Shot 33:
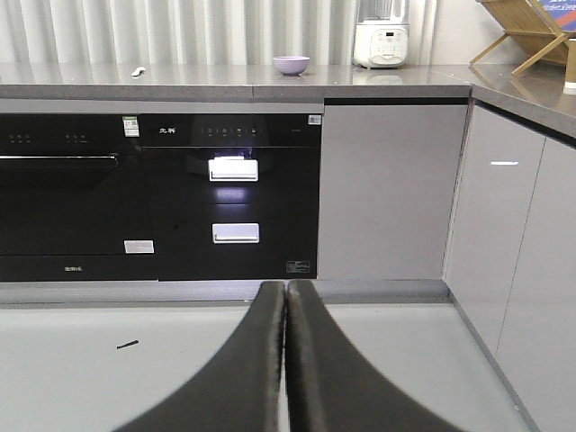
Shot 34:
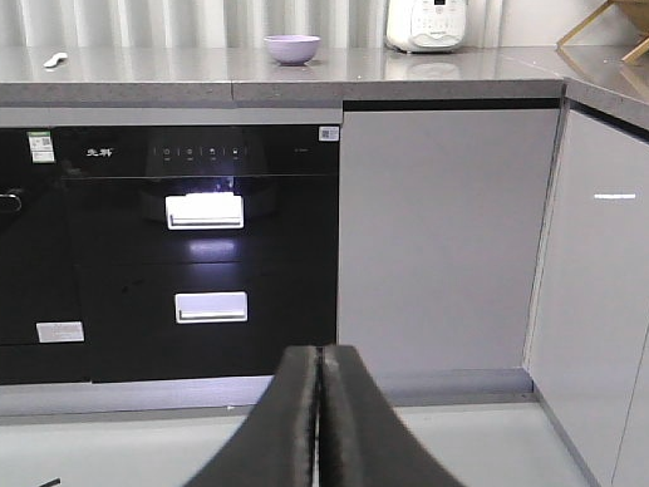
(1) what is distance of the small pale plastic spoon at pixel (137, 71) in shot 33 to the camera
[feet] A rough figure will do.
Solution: Roughly 5 feet.
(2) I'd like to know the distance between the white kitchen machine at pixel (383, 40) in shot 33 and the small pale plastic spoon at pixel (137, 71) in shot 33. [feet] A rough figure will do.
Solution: roughly 3 feet
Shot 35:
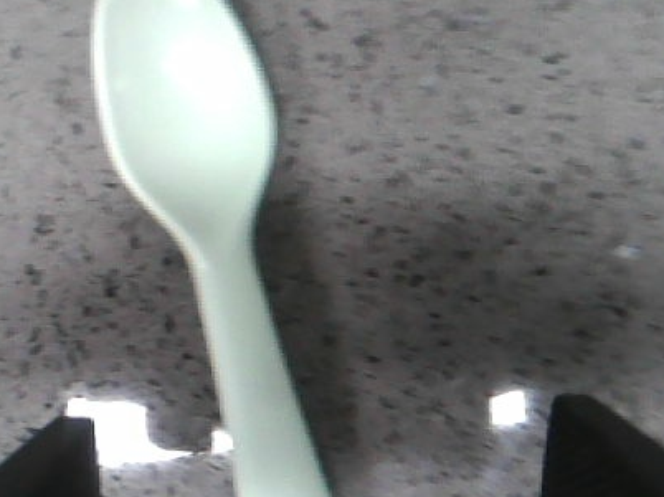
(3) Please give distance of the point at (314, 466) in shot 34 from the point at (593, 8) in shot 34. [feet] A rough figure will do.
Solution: 7 feet
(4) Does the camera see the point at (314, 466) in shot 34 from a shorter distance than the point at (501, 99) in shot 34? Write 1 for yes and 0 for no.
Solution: 1
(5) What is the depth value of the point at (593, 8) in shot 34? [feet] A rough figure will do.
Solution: Maybe 6 feet.
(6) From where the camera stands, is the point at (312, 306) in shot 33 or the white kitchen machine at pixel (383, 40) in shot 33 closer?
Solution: The point at (312, 306) in shot 33 is the nearer one.
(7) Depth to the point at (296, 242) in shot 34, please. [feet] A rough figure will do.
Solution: I'd estimate 5 feet.
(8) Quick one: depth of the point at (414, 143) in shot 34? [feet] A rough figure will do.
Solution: The point at (414, 143) in shot 34 sits about 4 feet away.
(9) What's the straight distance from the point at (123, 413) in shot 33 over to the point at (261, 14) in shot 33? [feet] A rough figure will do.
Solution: It comes to 5 feet.
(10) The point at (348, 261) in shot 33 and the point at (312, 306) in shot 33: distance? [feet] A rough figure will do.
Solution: Approximately 5 feet.
